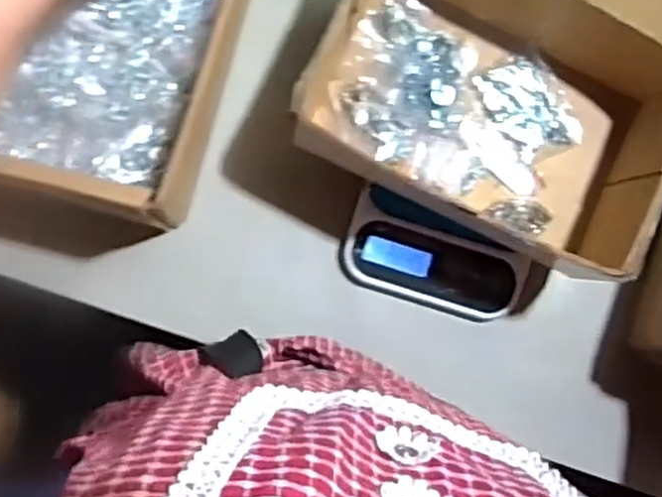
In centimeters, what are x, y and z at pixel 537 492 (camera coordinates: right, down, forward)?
(8.8, 10.4, 30.4)

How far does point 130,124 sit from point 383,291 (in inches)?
9.13

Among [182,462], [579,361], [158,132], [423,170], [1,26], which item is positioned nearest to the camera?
[182,462]

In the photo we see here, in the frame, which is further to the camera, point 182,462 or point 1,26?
point 1,26

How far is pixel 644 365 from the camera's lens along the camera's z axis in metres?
0.609

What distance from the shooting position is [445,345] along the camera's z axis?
1.944ft

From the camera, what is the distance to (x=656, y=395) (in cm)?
60.7

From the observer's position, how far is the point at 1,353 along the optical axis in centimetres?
101.8

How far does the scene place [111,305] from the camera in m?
0.569

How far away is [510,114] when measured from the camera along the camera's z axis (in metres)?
0.551

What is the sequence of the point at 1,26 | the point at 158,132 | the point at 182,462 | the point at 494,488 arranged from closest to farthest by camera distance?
the point at 182,462 → the point at 494,488 → the point at 1,26 → the point at 158,132

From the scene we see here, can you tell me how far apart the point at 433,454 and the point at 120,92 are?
1.062 feet

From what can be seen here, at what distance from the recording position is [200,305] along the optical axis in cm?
58.2

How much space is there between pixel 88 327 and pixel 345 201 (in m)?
0.618

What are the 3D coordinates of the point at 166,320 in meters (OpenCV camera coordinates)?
(-0.126, 0.055, 0.572)

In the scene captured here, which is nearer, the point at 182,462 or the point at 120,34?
the point at 182,462

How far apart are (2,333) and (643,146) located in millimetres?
857

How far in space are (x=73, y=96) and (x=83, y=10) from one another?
0.192 ft

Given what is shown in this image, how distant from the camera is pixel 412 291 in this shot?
1.926ft

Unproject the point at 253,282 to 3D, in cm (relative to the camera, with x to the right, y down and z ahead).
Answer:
(-6.1, 2.7, 58.6)

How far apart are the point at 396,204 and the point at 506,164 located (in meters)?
0.092

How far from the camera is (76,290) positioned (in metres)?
0.564

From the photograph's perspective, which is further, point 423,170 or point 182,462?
point 423,170
